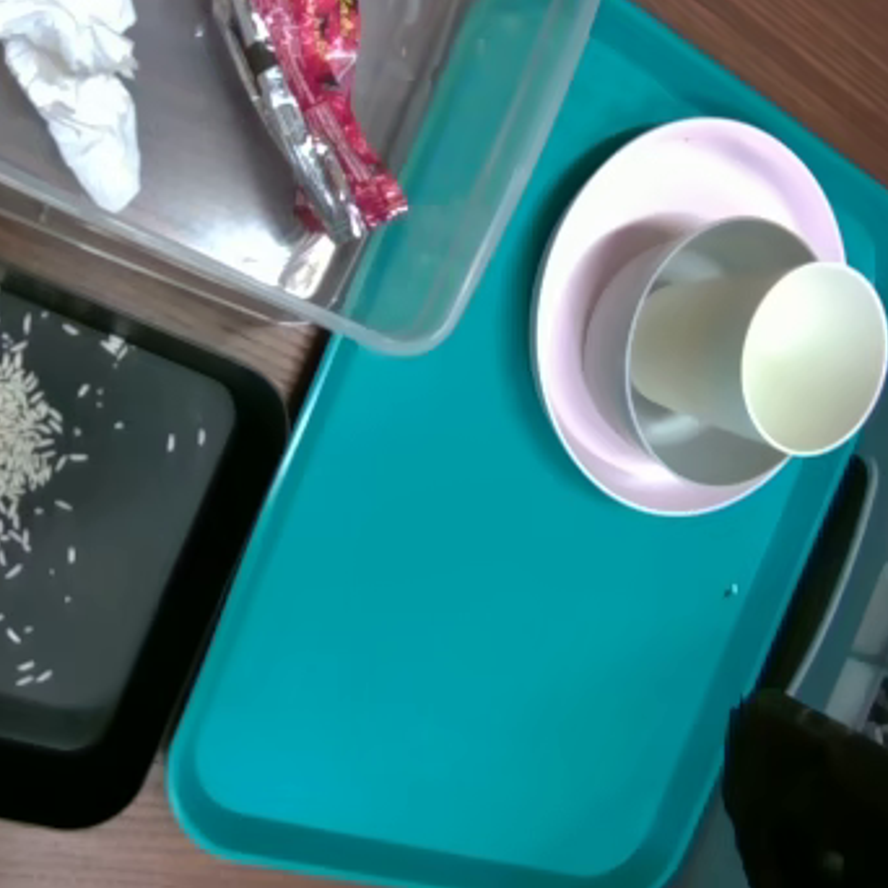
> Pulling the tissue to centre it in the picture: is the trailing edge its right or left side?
Left
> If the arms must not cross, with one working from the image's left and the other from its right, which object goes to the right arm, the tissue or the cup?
The cup
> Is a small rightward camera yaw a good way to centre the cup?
Yes
